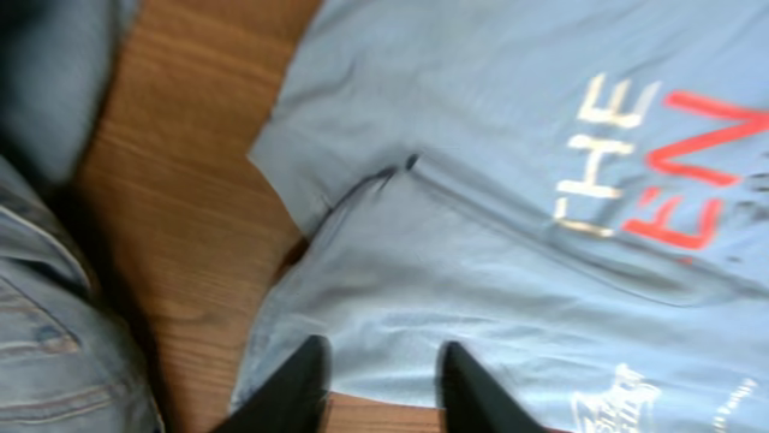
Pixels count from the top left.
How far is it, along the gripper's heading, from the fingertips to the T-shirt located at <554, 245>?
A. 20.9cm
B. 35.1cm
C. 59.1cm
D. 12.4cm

D. 12.4cm

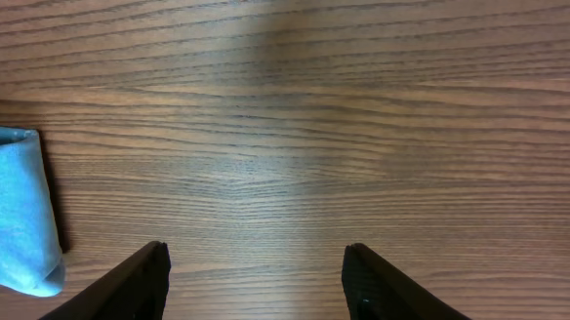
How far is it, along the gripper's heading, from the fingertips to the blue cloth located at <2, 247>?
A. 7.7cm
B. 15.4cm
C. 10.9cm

C. 10.9cm

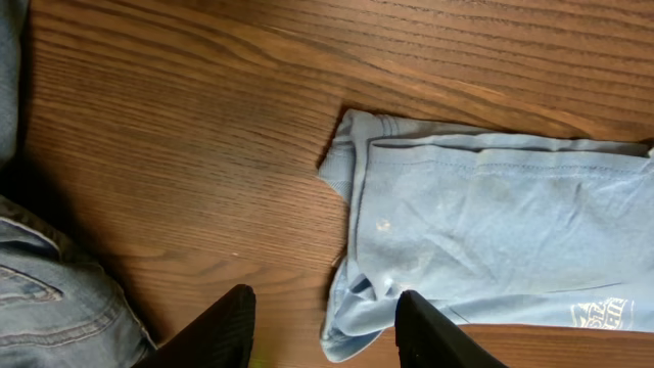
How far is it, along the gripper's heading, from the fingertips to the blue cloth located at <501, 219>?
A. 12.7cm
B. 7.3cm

A. 12.7cm

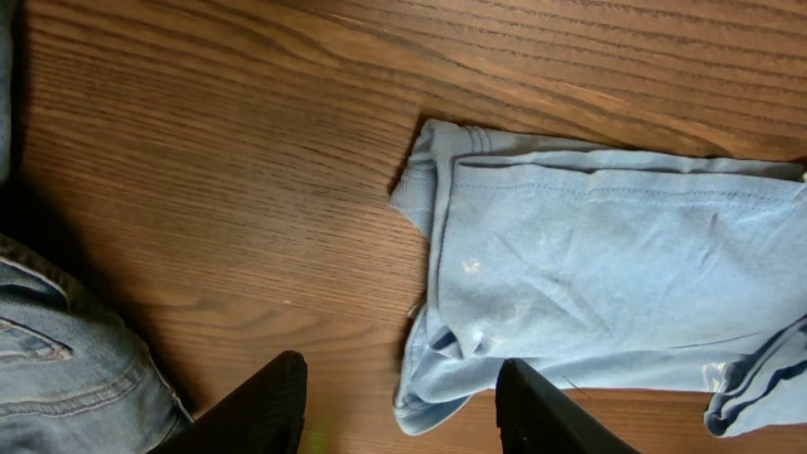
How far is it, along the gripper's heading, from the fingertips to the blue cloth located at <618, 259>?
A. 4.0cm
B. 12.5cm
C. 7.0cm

B. 12.5cm

